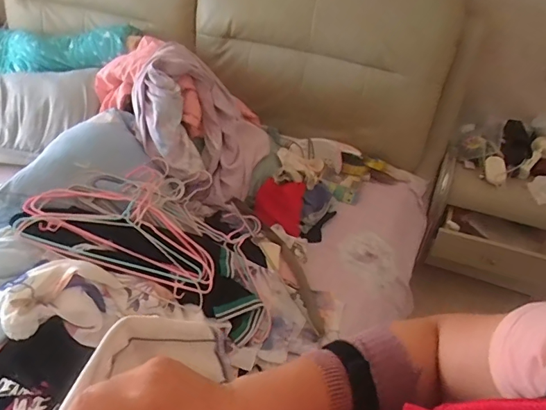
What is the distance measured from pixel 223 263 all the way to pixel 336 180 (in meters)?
0.551

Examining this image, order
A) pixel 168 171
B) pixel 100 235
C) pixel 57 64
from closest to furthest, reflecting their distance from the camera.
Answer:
pixel 100 235 → pixel 168 171 → pixel 57 64

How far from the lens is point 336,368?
374 millimetres

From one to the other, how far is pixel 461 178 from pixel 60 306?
124.2 cm

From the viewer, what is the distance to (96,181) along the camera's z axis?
1065 millimetres

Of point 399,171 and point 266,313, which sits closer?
point 266,313

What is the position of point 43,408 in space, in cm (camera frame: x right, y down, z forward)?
(-40.0, 35.5, 77.0)

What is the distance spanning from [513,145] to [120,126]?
4.102 ft

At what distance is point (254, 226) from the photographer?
1127mm

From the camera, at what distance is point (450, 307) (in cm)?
152.9

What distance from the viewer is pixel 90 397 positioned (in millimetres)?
288

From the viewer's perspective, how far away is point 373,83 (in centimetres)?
147.0

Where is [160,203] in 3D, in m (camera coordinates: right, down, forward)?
(-0.272, -0.003, 1.065)

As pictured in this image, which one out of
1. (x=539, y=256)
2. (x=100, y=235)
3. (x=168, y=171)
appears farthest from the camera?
(x=539, y=256)

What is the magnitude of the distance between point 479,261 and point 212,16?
4.065ft

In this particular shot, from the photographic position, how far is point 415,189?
1.475 metres

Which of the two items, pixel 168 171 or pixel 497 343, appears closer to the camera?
pixel 497 343

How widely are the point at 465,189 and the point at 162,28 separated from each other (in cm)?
121.8

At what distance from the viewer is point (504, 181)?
1470 millimetres

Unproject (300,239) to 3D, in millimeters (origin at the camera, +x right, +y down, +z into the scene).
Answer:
(76, 96, 1226)

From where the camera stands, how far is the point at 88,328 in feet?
2.801

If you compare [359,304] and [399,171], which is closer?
[359,304]

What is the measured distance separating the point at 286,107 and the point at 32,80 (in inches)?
33.80
